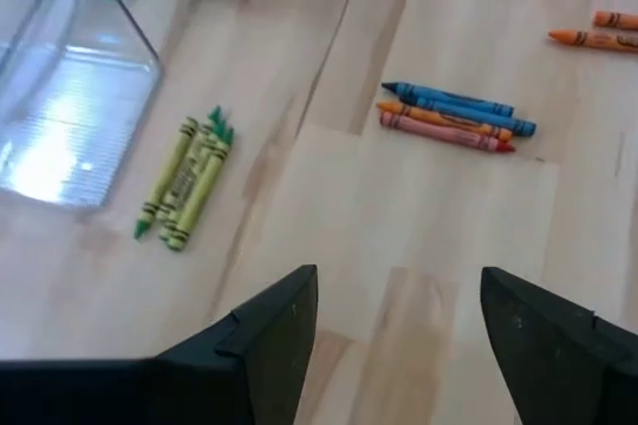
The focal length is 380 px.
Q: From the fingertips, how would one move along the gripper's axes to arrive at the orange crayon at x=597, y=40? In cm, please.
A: right 15.1; up 8.0; forward 19.5
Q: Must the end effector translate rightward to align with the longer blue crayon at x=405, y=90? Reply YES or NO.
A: YES.
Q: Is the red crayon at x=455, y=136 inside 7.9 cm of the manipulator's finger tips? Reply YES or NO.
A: NO.
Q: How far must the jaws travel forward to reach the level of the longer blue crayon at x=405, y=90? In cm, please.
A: 18.1
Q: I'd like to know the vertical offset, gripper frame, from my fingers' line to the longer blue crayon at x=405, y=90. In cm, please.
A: up 4.7
